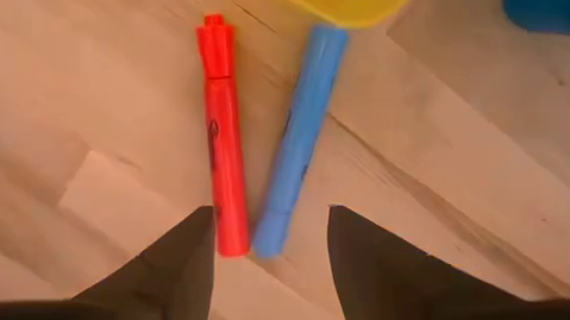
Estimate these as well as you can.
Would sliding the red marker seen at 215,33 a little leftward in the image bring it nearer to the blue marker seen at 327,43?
No
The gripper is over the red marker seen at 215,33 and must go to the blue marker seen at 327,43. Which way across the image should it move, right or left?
Right
